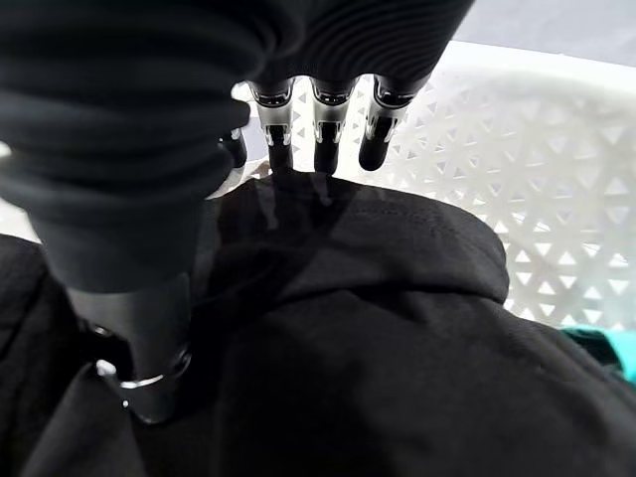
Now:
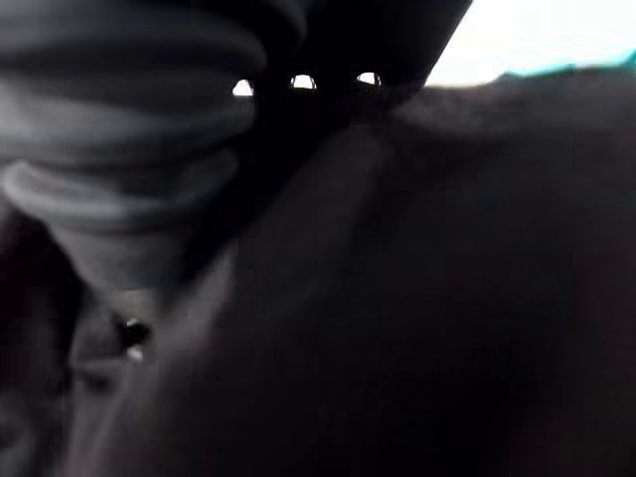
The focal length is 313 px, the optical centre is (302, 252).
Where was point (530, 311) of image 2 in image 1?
on the gripper
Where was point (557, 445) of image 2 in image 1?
on the gripper
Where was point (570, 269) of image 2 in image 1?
on the gripper
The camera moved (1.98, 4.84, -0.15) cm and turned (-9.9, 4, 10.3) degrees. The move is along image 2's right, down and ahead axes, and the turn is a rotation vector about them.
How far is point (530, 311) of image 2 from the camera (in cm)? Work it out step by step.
Match in image 1: it moves with the camera, so can't triangulate
Depth by eye ≈ 5.7 cm
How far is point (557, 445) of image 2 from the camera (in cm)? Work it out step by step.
Match in image 1: it moves with the camera, so can't triangulate
Depth by eye ≈ 4.8 cm
